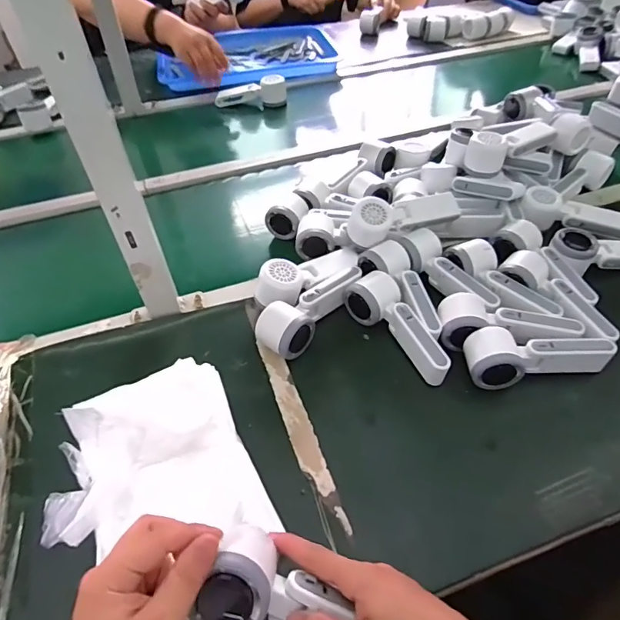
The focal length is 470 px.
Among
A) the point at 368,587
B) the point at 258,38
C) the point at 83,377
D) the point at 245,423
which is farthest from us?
the point at 258,38

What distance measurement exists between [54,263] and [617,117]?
6.100 feet

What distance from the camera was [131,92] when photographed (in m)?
1.061

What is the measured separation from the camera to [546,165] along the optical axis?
2.454ft

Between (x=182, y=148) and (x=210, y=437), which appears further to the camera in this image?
(x=182, y=148)

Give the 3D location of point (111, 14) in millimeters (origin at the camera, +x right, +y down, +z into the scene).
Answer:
(-408, -609, 958)

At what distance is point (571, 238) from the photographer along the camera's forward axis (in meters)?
0.642

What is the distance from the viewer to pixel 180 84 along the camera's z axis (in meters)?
1.138

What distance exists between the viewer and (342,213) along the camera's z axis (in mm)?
720

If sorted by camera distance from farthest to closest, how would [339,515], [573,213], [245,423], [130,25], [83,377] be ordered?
[130,25] > [573,213] > [83,377] > [245,423] > [339,515]

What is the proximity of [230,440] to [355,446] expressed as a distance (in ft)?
0.451

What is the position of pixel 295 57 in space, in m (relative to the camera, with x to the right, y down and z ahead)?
(-0.041, -0.690, 1.271)

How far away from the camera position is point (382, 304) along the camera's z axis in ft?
1.919

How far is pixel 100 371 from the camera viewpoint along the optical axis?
0.578 meters

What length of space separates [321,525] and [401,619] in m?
0.156

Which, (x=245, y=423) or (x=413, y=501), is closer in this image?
(x=413, y=501)

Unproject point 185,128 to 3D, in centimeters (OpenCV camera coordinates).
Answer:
(-30.0, -43.7, 112.3)

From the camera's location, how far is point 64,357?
22.69 inches

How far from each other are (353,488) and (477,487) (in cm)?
12.7

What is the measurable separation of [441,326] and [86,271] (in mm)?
1698

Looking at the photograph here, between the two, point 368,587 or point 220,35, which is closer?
point 368,587

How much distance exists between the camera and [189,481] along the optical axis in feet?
1.434

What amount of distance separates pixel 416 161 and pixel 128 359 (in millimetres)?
572
